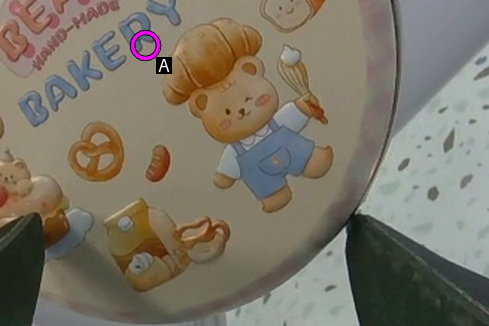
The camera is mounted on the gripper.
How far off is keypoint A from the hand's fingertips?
~4.9 centimeters.
